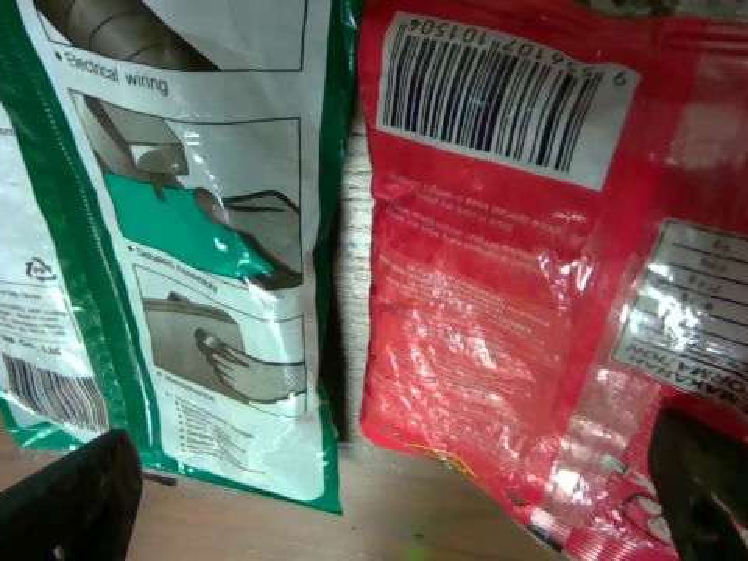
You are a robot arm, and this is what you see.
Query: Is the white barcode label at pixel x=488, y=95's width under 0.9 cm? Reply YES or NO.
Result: NO
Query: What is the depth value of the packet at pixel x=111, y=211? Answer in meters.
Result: Depth: 0.116 m.
